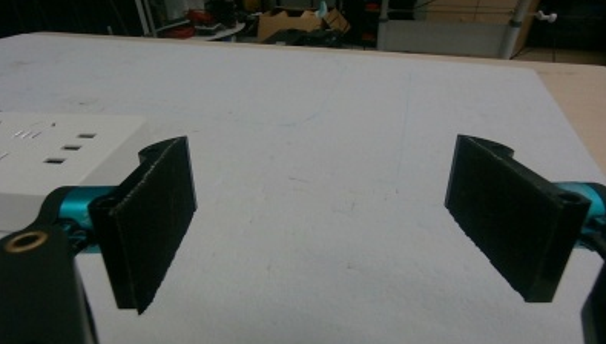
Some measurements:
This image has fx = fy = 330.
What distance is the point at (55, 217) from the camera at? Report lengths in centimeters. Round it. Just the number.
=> 7
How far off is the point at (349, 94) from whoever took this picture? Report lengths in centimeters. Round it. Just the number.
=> 32
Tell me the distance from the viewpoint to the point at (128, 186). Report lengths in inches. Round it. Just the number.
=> 3
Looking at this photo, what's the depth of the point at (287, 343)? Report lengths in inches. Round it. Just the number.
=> 5
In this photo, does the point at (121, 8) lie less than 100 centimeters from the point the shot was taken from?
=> no
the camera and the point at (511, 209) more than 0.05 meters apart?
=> yes
